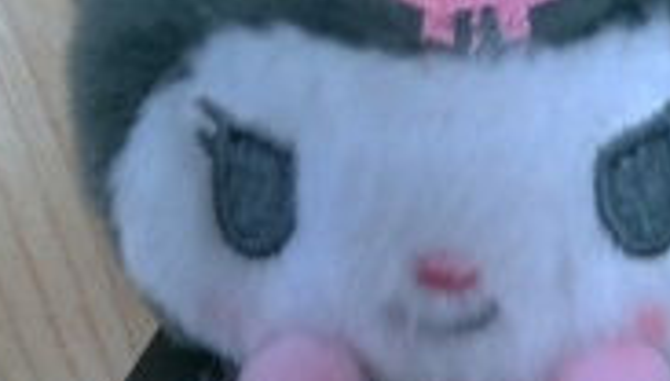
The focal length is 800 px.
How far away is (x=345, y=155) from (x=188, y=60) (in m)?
0.016

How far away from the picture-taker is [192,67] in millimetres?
71

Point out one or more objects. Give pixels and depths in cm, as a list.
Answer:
- plush toy (448, 236): 6.9 cm

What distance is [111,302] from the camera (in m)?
0.116

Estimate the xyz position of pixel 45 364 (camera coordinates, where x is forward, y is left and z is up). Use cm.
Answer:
(11.7, 4.2, -2.6)

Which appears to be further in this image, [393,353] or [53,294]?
[53,294]

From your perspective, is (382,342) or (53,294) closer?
(382,342)

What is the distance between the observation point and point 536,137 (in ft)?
0.222

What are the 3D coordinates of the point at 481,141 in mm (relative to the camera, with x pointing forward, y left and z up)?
(68, -12, 4)

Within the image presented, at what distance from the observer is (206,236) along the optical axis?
7.3 centimetres

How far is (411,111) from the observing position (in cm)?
6.8

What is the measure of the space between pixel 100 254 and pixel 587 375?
0.239 feet

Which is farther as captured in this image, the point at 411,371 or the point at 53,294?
the point at 53,294

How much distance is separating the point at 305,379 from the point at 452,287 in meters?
0.015

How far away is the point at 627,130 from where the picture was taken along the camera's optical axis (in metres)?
0.067

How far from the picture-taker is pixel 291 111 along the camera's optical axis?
0.230 feet

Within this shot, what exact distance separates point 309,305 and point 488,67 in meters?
0.026

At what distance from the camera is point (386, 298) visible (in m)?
0.071
